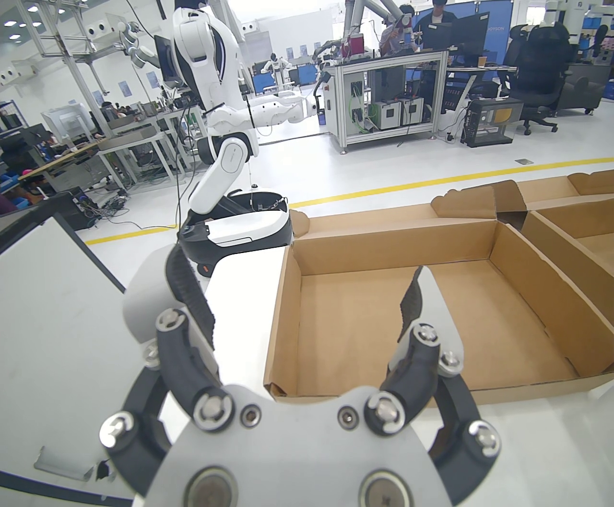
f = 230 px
Input: Of the two, point (258, 301) and point (517, 133), which is closest to the camera?
Output: Point (258, 301).
Input: Please tell me the depth of point (289, 352) as seen from the camera. (in meters)
Output: Approximately 0.26 m.
Input: Point (360, 140) or point (430, 227), farther from camera?
Output: Point (360, 140).
Input: From this vantage point, how far off is point (324, 89) (meters)?
Output: Approximately 2.89 m.
Input: Distance, point (360, 140) to point (517, 133) (meters)?
Output: Approximately 1.88 m.
